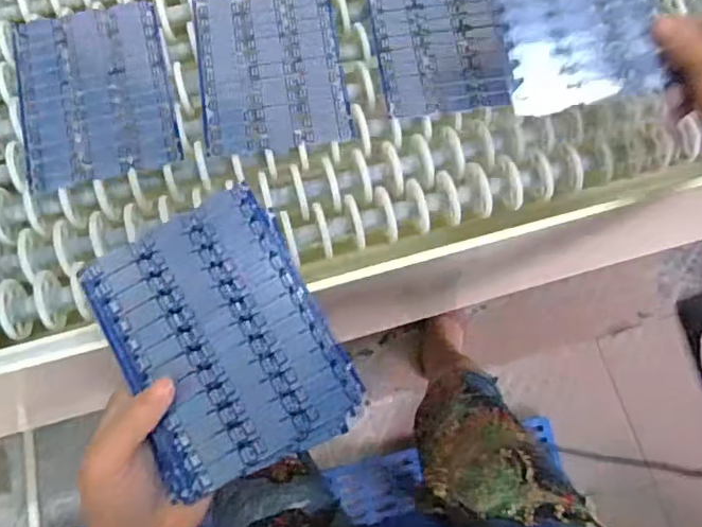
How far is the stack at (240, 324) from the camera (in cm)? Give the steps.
Edge pixels: (158, 225), (276, 461)
Actual size ≈ 15.1 cm
Size in pixels = √((276 − 158)² + (461 − 225)²) = 264 px
Focal length ≈ 610 px
Depth = focal length × actual size ÷ size in pixels = 610 × 15.1 ÷ 264 = 34.9 cm
